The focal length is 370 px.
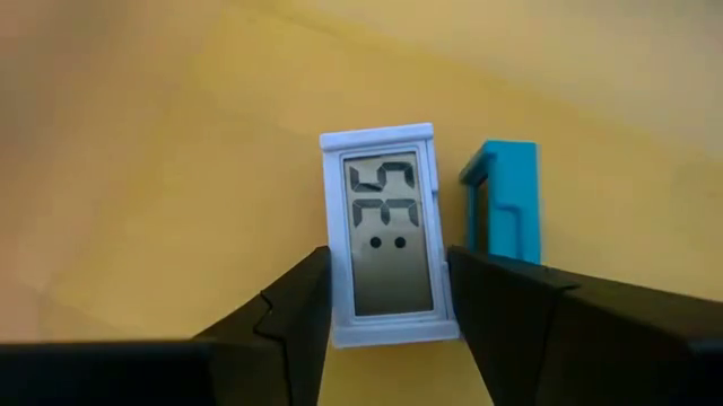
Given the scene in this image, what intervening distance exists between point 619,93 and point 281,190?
140 mm

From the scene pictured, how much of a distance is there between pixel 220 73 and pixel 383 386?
0.453 feet

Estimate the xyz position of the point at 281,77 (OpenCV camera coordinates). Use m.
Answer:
(-0.033, -0.052, 0.153)

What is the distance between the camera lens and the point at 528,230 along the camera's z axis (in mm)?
100

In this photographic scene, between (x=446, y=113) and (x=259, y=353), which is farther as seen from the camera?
(x=446, y=113)

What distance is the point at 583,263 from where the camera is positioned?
5.22 inches

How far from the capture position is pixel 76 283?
0.137m

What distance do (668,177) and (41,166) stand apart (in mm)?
247

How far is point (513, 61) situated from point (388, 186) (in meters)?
0.086

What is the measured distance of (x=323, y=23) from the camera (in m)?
0.157

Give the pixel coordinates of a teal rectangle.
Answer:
[505, 203]

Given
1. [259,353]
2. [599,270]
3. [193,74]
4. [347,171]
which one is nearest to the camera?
[259,353]

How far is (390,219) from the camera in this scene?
108 mm

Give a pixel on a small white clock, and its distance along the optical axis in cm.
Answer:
(389, 230), 10.8 cm

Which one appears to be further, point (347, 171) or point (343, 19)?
point (343, 19)

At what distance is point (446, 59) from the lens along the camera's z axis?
15.1cm

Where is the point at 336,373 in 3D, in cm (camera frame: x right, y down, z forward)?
(-0.8, 5.9, 12.6)

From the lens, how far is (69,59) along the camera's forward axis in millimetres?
159

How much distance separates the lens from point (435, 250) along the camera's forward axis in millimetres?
104
